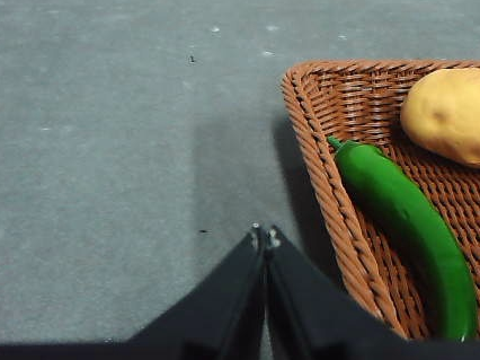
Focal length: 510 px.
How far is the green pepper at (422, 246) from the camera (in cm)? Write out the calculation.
Physical size ≈ 12.5 cm
Endpoints: (356, 142), (475, 330)
Apparent size = sqrt((475 - 356)^2 + (330 - 142)^2) = 222 px
Depth = focal length * physical size / apparent size = 510 * 12.5 / 222 = 28.7 cm
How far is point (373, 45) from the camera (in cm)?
55.9
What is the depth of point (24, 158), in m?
0.35
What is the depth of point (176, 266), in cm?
28.1
